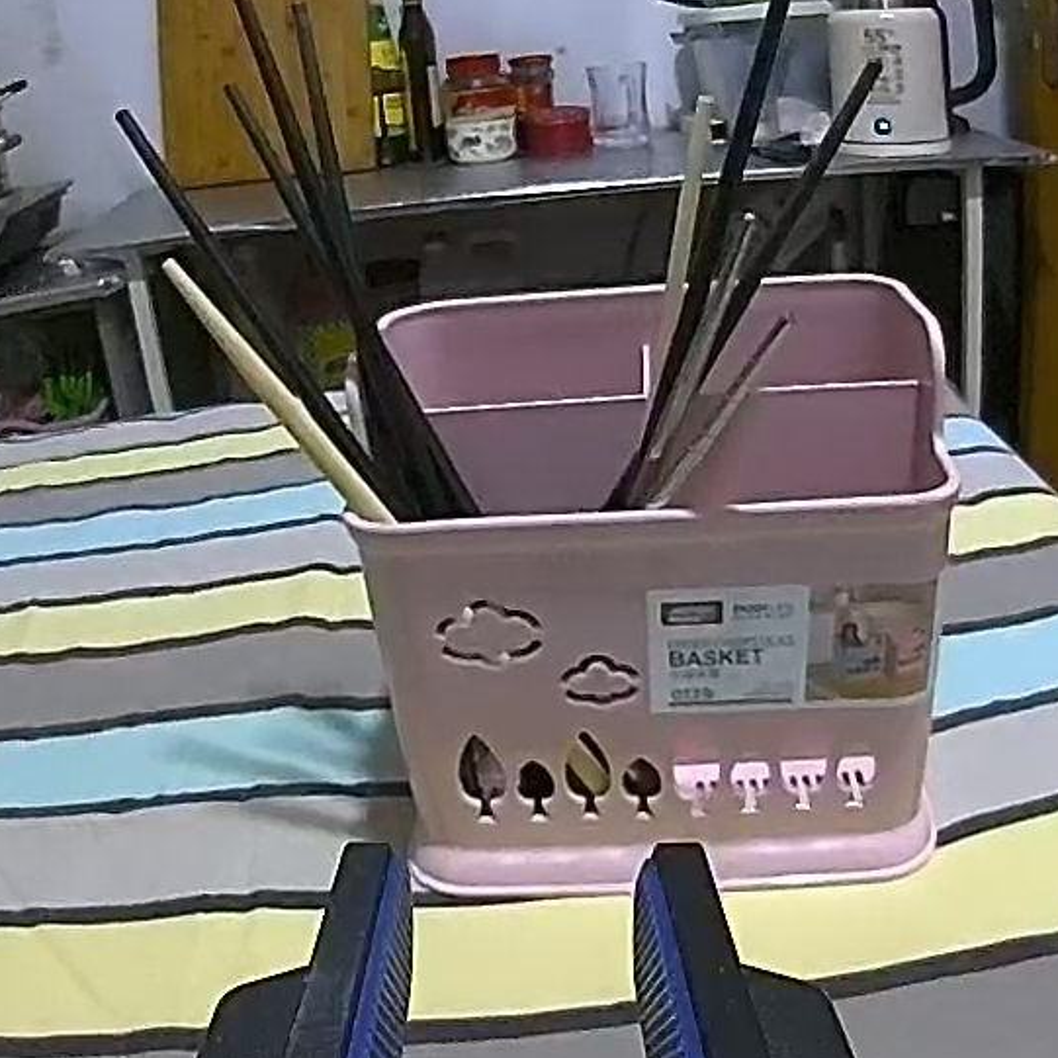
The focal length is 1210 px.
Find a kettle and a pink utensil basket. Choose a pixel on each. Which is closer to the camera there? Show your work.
Kettle: pixel (884, 22), depth ≈ 123.4 cm
Pink utensil basket: pixel (710, 667), depth ≈ 28.9 cm
Compare the depths: 28.9 < 123.4
Closer: pink utensil basket
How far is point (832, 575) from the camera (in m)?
0.274
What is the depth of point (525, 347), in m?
0.354
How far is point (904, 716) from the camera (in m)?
0.291
